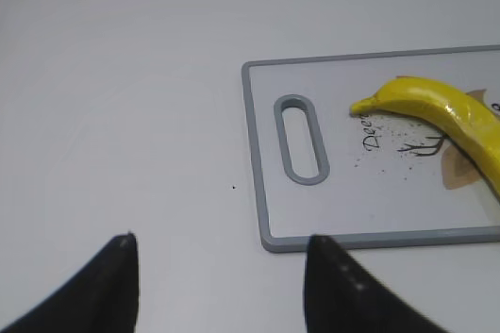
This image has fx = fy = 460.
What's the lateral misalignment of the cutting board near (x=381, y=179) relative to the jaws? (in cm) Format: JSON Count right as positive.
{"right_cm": 14.2}
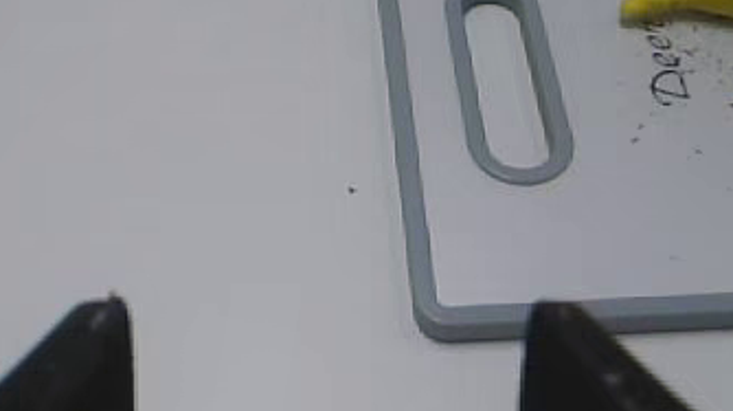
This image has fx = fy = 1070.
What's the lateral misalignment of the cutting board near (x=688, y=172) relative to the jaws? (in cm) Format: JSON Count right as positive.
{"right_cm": 13.8}
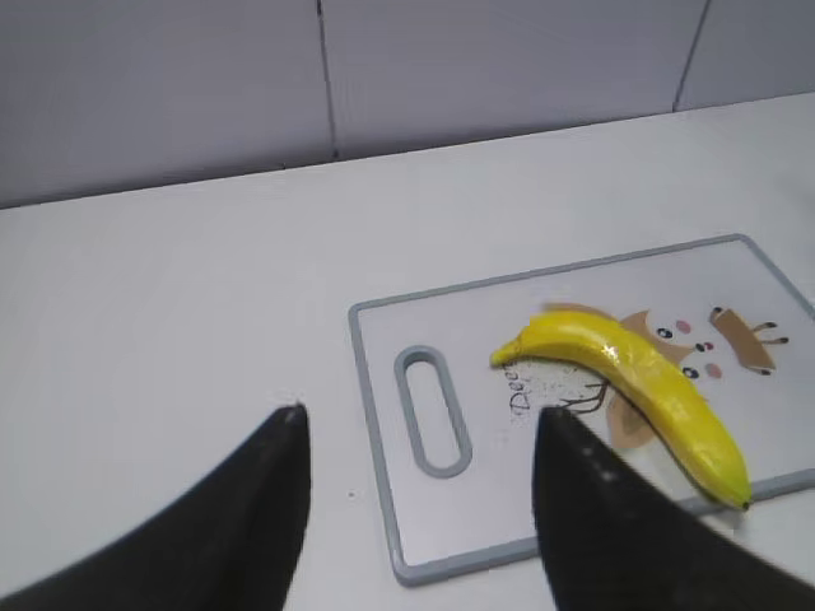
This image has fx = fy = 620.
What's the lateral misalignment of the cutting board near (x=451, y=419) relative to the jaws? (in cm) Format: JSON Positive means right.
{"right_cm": 2.5}
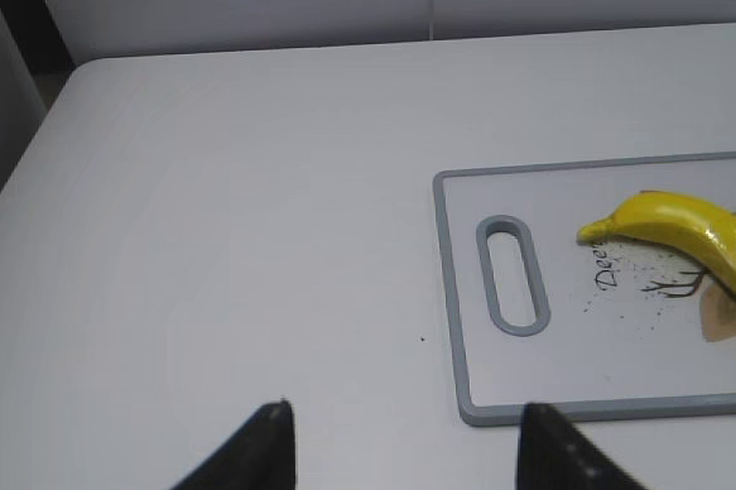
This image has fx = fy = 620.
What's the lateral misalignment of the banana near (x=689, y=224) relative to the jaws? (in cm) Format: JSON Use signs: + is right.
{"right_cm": 19.4}
